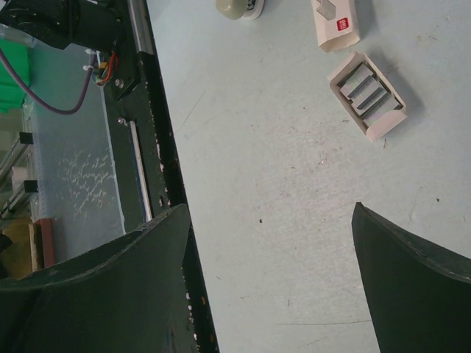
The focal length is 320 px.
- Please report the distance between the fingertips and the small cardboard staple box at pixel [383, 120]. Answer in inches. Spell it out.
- Five inches.
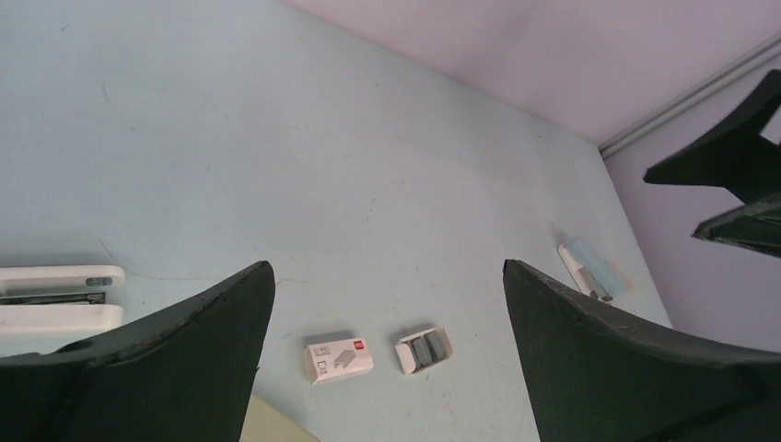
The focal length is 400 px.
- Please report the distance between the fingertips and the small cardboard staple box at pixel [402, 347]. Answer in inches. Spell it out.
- Ten inches.
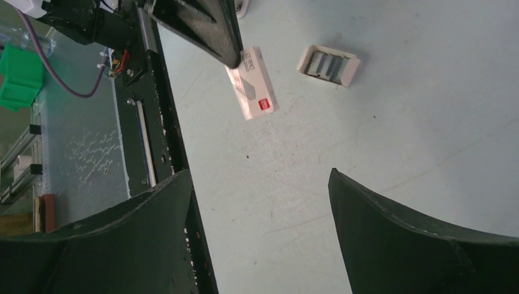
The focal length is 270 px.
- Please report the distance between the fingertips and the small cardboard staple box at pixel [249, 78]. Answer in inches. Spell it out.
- Four inches.
